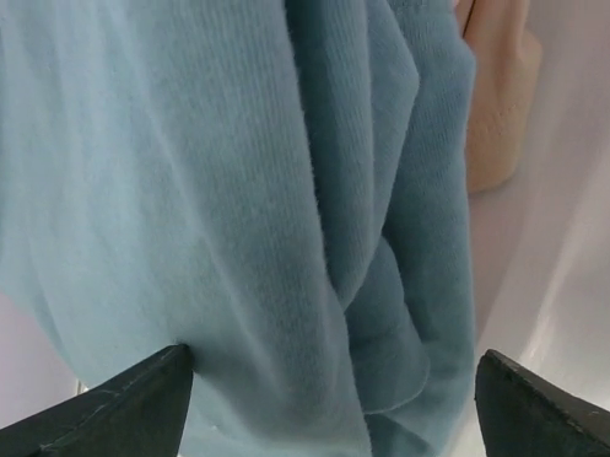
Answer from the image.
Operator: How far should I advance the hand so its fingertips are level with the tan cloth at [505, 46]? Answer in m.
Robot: 0.08 m
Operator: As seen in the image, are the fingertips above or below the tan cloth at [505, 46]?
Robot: below
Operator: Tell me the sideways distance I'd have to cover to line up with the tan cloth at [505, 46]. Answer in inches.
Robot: 2 in to the right
